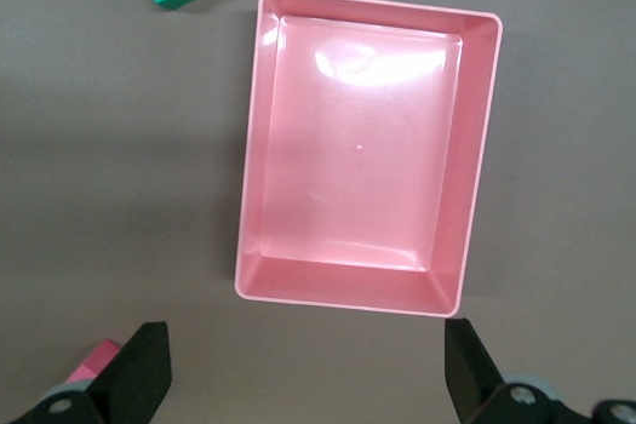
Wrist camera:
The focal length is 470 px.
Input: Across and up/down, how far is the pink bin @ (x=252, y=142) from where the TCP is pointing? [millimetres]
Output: That's 76 millimetres left and 36 millimetres up.
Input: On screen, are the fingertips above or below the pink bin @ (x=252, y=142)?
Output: The fingertips appear below the pink bin @ (x=252, y=142) in the camera image.
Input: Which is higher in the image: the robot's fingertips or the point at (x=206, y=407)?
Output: The robot's fingertips are higher in the image.
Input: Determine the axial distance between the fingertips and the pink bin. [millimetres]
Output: 335 millimetres forward.
